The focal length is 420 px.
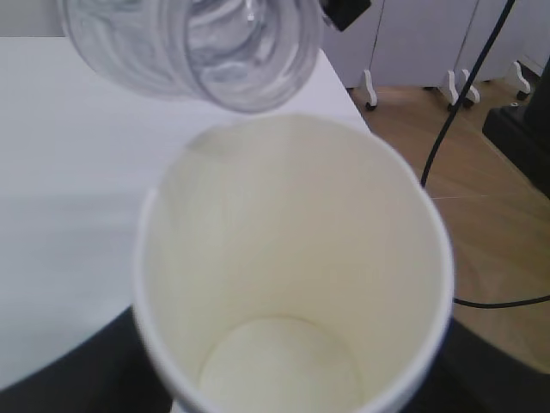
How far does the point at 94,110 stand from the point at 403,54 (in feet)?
5.080

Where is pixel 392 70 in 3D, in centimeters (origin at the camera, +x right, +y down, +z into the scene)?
(47.7, -49.3, 172.7)

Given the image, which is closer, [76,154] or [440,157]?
[76,154]

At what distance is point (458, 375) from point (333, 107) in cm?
34.5

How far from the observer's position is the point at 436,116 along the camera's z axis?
1717mm

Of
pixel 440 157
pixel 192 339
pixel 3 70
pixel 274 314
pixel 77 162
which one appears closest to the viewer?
pixel 192 339

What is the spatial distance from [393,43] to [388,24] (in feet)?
0.266

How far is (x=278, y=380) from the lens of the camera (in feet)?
0.463

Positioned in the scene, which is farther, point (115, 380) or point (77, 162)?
point (77, 162)

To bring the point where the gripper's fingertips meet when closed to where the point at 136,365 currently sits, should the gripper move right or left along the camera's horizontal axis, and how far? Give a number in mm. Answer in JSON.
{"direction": "left", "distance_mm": 27}

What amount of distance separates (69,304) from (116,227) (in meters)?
0.058

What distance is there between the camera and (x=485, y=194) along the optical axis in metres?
1.383

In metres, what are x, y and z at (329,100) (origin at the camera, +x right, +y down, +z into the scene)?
(0.053, -0.089, 0.407)

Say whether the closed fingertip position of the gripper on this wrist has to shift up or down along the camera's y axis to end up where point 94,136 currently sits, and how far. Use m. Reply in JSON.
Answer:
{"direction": "up", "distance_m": 0.077}

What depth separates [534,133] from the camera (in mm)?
329

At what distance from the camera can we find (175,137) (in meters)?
0.351

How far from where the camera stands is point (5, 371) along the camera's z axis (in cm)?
19.9

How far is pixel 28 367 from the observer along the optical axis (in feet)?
0.659

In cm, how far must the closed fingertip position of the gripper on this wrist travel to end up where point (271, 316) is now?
3.8

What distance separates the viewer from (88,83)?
407 mm

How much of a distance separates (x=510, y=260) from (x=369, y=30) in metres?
0.939

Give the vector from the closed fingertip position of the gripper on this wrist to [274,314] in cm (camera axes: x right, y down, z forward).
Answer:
(-0.2, 1.3, 3.5)

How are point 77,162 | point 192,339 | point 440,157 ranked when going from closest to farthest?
point 192,339
point 77,162
point 440,157

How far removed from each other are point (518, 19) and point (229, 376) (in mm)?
2091

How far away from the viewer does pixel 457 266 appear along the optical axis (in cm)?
114.4

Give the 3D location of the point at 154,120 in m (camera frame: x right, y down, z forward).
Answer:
(-0.105, -0.063, 0.369)
